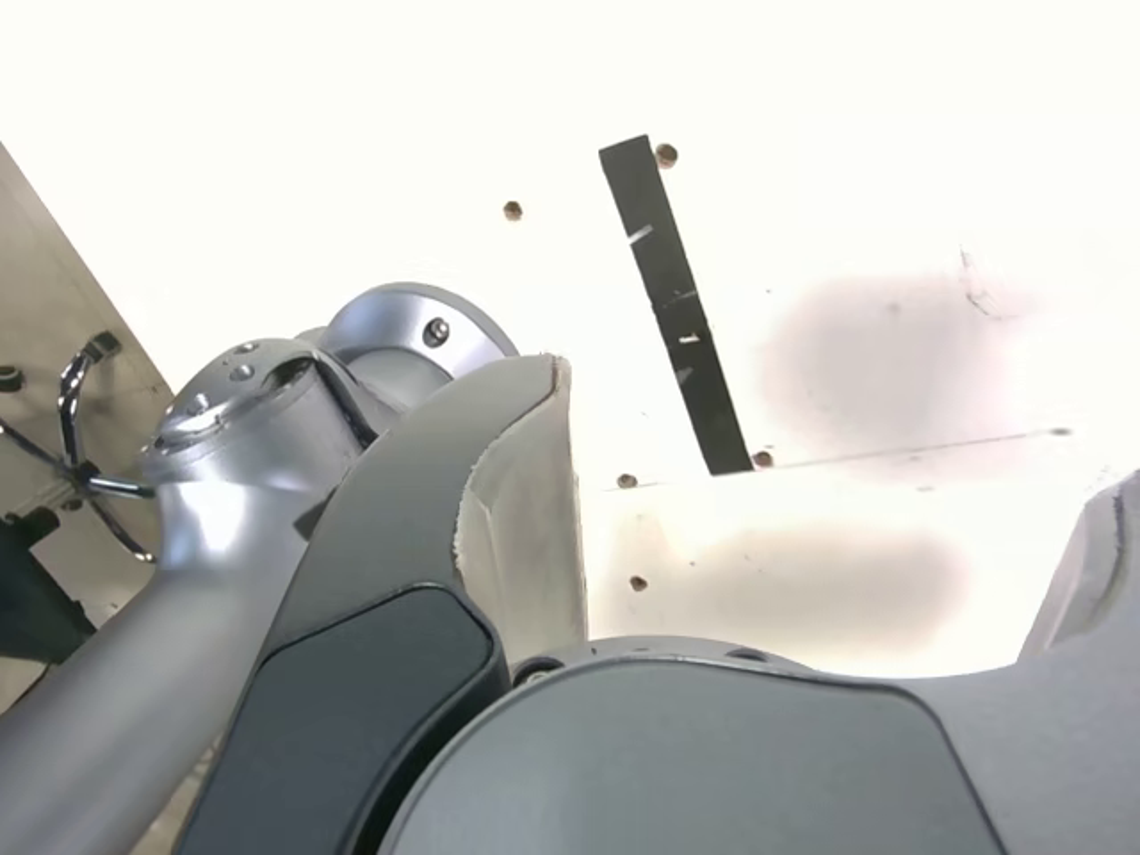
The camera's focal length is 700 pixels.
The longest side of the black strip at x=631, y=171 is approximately 147 mm.
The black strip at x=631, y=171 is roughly 18 mm across.
